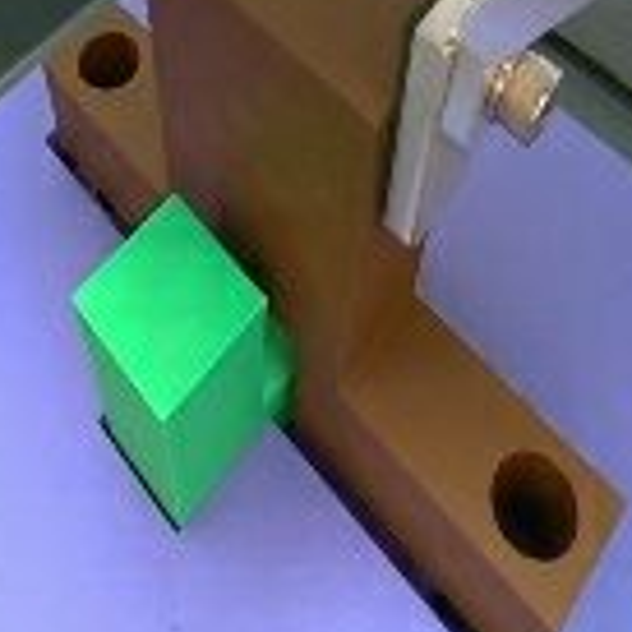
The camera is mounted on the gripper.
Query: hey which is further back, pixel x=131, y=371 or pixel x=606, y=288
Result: pixel x=606, y=288
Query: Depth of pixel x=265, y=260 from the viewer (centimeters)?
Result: 16.9 centimeters
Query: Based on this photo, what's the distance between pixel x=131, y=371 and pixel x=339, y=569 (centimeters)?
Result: 7.2 centimeters
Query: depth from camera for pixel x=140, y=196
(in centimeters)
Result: 20.6 centimeters
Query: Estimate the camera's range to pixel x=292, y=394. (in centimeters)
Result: 19.8 centimeters
